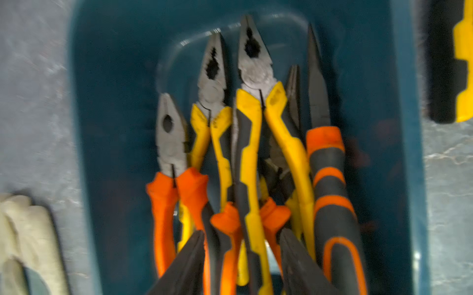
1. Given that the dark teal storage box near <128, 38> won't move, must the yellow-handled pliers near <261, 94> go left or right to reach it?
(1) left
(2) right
(1) left
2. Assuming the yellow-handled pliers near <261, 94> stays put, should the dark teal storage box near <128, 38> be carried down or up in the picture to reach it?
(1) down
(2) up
(1) down
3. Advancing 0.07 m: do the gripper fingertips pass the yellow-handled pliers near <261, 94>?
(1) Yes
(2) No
(1) Yes
